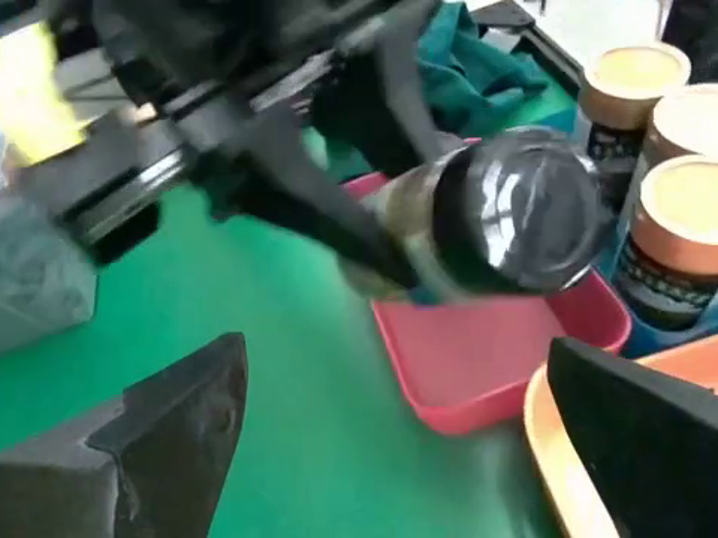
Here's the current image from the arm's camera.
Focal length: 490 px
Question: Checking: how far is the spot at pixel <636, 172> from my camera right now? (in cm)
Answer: ~29.9 cm

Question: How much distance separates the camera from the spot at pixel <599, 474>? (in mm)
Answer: ~90 mm

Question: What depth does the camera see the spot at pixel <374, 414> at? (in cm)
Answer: ~32.4 cm

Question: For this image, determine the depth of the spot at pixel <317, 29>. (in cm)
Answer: ~16.3 cm

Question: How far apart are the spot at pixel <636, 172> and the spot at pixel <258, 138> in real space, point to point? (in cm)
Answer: ~25.4 cm

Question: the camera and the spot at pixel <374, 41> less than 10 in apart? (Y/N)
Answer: Y

